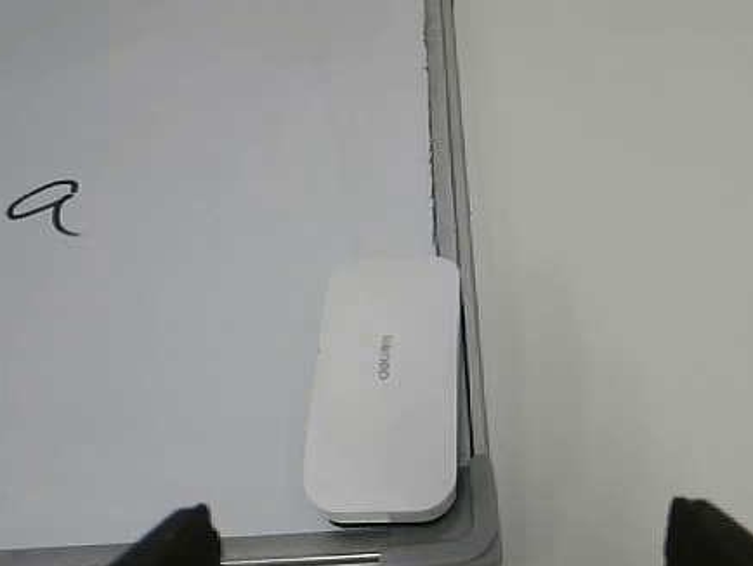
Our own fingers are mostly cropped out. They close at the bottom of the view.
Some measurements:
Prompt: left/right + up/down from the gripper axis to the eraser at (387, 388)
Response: 1.7 cm left / 7.3 cm down

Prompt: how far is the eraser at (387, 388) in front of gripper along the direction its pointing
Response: 22.0 cm

